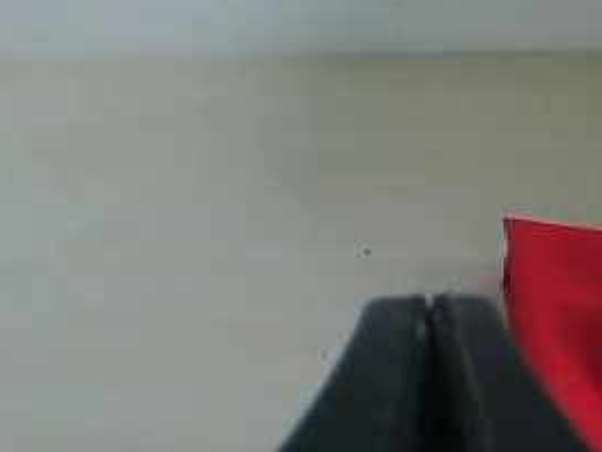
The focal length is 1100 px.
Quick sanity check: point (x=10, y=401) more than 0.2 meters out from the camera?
yes

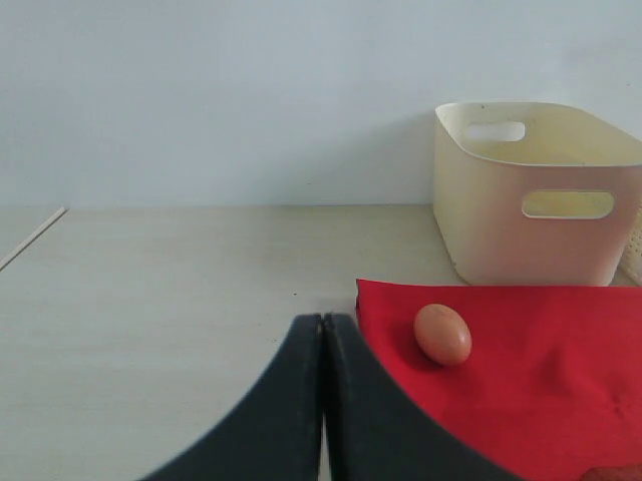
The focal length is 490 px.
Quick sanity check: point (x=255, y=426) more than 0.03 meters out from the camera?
yes

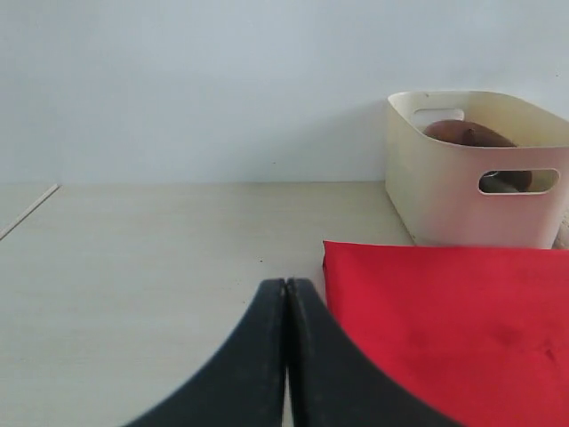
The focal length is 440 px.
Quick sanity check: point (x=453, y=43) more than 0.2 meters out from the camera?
yes

